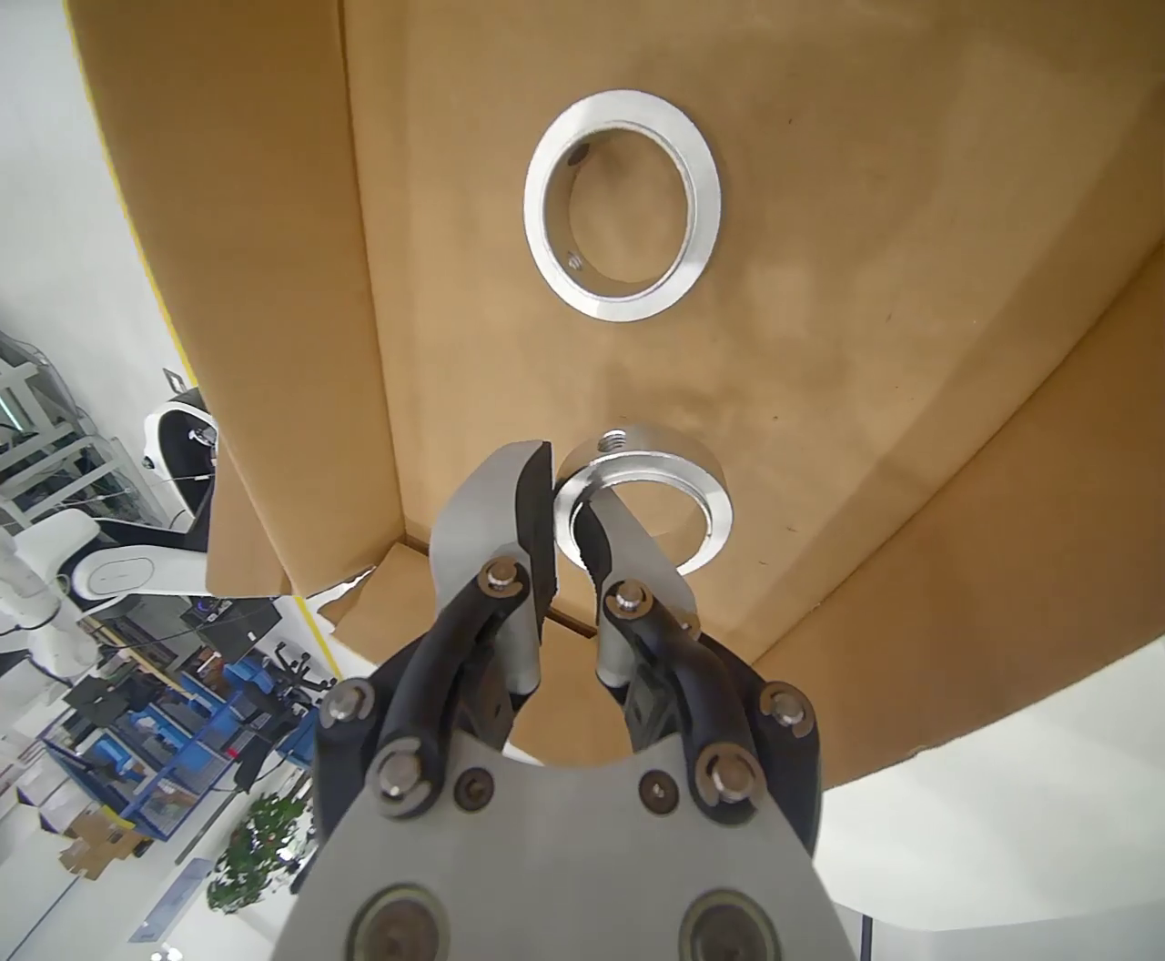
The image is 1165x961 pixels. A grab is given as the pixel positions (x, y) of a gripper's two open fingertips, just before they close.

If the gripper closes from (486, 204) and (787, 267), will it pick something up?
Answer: Yes

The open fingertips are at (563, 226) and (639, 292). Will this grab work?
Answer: No

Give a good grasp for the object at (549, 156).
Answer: [[570, 52], [668, 346]]

